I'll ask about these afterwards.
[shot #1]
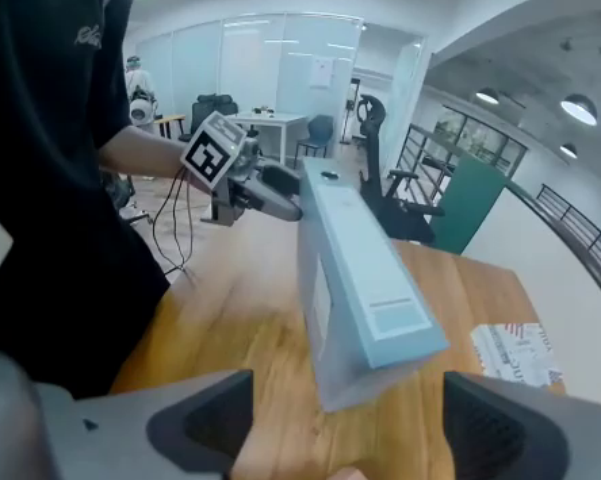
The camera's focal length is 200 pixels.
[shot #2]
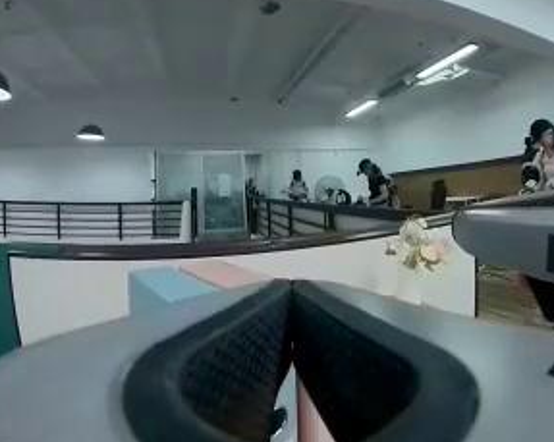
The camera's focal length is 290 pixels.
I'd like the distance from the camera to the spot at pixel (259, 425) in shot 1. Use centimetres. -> 22.5
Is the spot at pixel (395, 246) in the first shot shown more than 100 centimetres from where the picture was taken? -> no
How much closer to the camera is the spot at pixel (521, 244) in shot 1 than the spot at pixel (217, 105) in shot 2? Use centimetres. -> 522.0
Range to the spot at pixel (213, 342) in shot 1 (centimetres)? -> 32.4
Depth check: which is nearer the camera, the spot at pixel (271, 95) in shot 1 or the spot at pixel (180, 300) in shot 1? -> spot at pixel (180, 300) in shot 1
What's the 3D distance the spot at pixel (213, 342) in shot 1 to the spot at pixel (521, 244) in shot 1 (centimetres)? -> 99.1
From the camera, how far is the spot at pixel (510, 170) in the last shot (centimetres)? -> 395.6
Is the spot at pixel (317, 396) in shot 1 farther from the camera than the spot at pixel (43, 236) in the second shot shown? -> no
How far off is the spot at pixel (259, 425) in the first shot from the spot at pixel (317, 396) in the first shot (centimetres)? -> 9.7
